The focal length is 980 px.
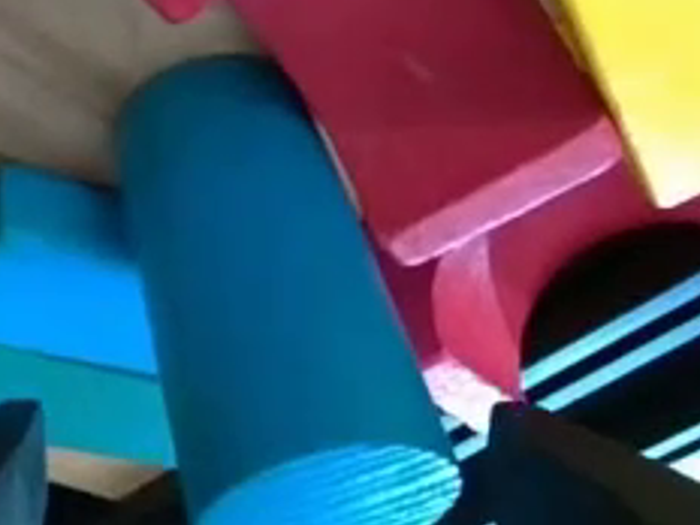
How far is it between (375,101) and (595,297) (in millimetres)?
68

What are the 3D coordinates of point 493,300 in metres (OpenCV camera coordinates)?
(0.022, 0.006, 0.162)

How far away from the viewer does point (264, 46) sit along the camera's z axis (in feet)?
0.423

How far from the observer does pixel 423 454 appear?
0.330ft

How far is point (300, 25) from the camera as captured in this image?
0.381 ft

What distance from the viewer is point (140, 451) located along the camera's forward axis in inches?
6.70

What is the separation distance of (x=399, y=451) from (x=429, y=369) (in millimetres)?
52

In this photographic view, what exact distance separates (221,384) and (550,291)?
0.288 ft

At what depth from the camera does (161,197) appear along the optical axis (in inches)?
4.66

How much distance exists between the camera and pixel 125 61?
124 mm

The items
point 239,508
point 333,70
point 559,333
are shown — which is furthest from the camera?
point 559,333

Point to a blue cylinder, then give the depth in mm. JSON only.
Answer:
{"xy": [282, 324], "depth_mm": 104}

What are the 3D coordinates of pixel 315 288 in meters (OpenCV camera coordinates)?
(-0.004, 0.003, 0.108)

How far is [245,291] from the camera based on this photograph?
10.7 centimetres

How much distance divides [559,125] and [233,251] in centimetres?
4.1

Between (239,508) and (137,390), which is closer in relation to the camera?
(239,508)

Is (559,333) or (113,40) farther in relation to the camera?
(559,333)

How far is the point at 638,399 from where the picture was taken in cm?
20.5
